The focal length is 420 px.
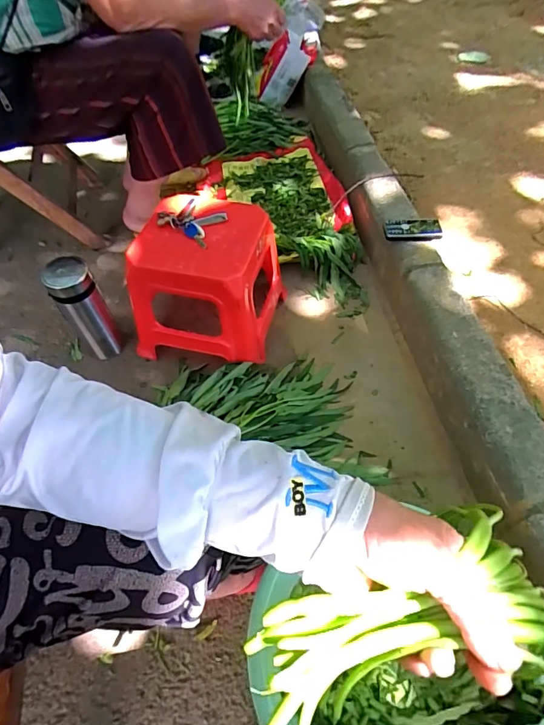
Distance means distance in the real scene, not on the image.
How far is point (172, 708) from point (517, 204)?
4.204 feet

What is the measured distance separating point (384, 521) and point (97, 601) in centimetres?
20.0

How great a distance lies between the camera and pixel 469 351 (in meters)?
0.745

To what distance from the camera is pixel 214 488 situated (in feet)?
0.796

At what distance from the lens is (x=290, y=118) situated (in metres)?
1.477

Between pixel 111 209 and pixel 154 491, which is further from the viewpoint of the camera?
pixel 111 209

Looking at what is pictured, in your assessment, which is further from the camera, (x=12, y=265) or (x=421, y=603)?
(x=12, y=265)

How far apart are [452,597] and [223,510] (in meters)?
0.129

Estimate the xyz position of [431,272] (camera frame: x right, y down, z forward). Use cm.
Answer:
(32.6, -18.6, 86.7)

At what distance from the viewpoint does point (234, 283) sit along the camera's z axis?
731 millimetres

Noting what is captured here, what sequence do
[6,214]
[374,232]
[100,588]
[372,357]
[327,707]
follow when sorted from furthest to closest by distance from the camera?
[6,214] > [374,232] > [372,357] > [327,707] > [100,588]

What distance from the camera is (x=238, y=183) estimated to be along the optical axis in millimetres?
1239

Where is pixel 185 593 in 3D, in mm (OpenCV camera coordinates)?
(-63, 169, 308)

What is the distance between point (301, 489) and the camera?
9.40 inches

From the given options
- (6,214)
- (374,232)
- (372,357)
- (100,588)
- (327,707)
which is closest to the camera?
(100,588)

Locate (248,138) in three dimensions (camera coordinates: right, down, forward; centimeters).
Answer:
(-7.6, -70.9, 133.7)

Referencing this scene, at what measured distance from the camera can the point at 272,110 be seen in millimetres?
1468

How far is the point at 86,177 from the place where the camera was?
123.8cm

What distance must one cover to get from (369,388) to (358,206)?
1.605 feet

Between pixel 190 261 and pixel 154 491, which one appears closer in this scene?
pixel 154 491

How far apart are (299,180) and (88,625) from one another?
1204 millimetres

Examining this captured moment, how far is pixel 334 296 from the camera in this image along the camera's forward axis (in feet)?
3.331

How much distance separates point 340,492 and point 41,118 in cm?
91.3
